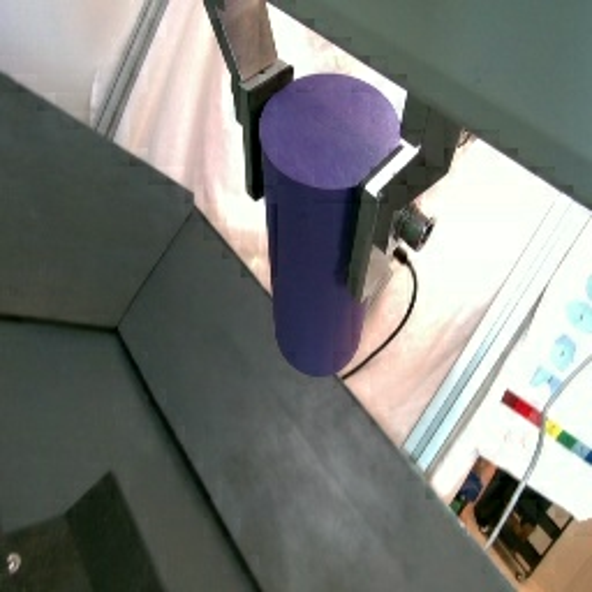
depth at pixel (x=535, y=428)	18.4 in
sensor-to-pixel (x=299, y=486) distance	16.3 in
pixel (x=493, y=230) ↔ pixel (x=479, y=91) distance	20.1 in
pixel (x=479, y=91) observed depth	2.4 in
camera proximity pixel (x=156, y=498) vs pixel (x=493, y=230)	pixel (x=156, y=498)
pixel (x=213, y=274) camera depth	22.5 in
